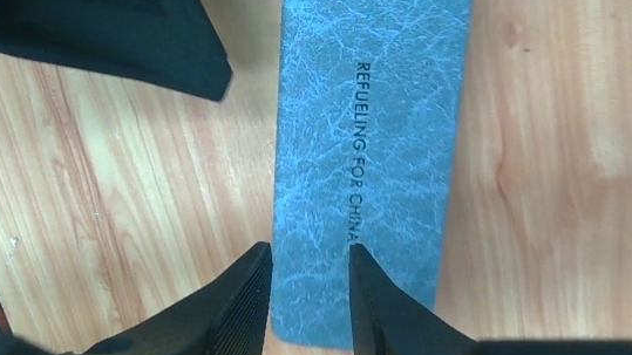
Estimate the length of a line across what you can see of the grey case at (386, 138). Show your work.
Physical size ≈ 6.5 cm
Endpoints: (277, 133), (454, 142)
Size in the image = √((454 - 277)² + (142 - 133)²) = 177 px
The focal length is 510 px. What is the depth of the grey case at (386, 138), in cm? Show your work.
Distance = focal length · physical size / size in the image = 510 · 6.5 / 177 = 18.7 cm
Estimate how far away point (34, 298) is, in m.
0.25
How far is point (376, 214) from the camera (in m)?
0.19
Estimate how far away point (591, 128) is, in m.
0.21
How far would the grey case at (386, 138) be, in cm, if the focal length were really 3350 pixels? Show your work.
Distance = focal length · physical size / size in the image = 3350 · 6.5 / 177 = 123.0 cm
